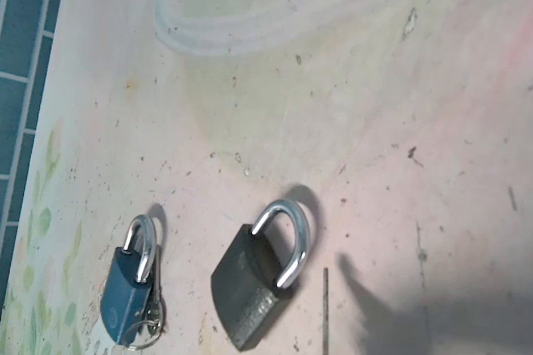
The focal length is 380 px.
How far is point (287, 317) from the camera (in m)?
0.136
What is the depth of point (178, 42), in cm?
22.0
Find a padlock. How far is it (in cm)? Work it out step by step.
Pixel: (249, 280)
Edge pixels: (225, 328), (299, 207)
Span in the image = √((299 - 225)² + (328 - 207)²) = 142 px
Real span ≈ 5.0 cm
Distance = focal length · real span / span in the image = 380 · 5.0 / 142 = 13.4 cm
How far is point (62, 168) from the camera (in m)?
0.368
